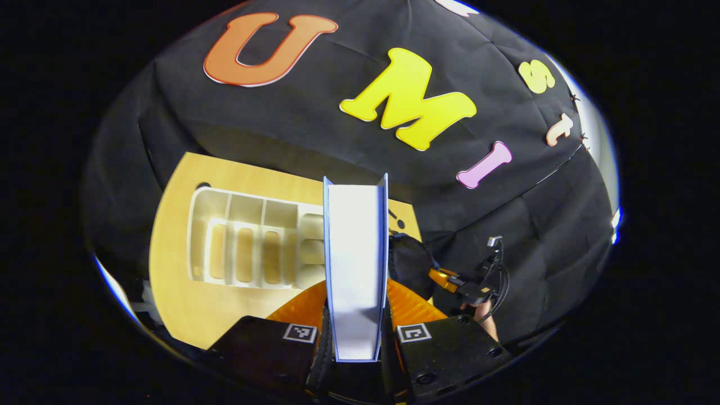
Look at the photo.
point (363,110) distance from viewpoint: 41 cm.
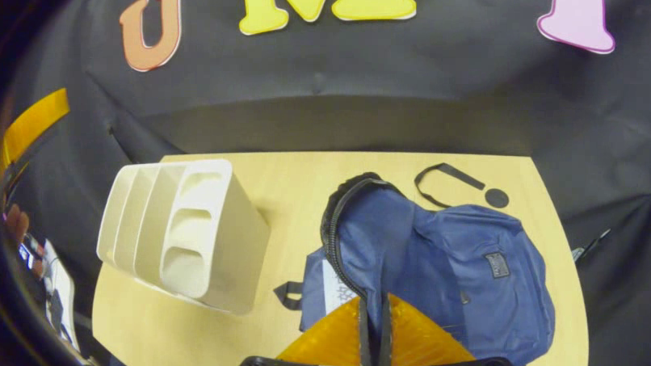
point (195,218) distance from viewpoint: 40 cm.
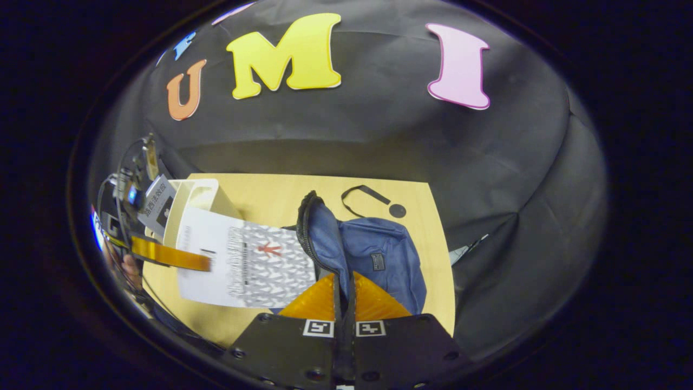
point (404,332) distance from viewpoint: 6 cm.
